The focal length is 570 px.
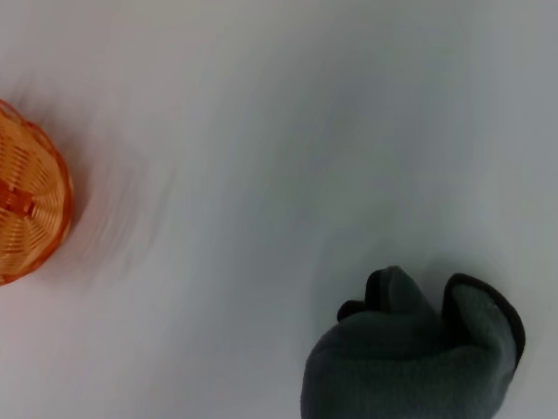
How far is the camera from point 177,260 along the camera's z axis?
333 mm

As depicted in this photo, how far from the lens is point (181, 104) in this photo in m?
0.331

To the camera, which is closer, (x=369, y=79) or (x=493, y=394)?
(x=493, y=394)

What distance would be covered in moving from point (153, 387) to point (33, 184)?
0.134m

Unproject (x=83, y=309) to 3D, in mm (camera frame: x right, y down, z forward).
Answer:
(-115, 59, 338)

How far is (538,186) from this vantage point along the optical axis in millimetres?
316

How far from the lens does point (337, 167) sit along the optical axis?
0.324 meters

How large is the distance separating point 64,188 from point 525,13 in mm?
271

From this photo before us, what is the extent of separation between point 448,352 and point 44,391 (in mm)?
233

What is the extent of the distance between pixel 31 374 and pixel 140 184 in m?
0.131

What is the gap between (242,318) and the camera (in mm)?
330

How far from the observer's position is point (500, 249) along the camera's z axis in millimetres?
318

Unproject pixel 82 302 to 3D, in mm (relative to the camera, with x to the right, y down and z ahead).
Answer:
(-115, 55, 338)

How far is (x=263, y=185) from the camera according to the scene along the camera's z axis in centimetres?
32.8

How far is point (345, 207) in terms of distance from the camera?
0.324 meters

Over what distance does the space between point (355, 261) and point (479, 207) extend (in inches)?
2.88

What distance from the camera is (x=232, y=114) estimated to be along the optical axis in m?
0.329

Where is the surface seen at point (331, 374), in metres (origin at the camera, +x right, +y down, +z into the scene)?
(0.023, 0.072, 0.254)

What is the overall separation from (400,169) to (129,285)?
0.169 metres

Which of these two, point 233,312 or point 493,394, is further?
point 233,312
